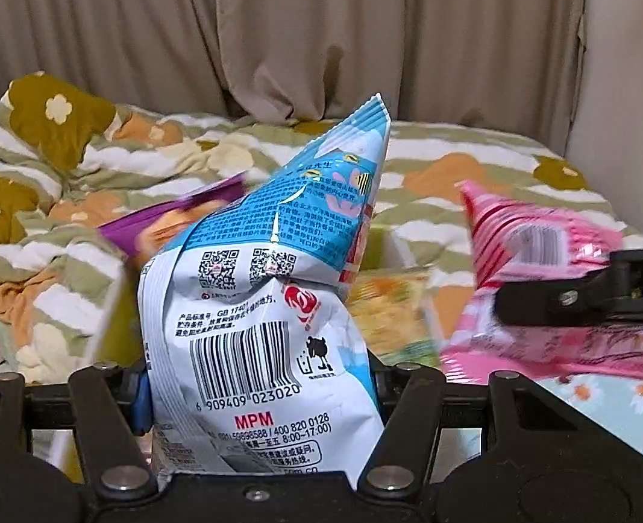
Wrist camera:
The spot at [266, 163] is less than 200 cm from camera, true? Yes
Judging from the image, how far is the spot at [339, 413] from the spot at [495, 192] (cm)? Around 107.3 cm
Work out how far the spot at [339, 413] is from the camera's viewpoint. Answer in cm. Around 10.5 cm
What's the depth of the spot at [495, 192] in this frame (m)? Around 1.064 m
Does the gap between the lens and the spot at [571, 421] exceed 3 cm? Yes
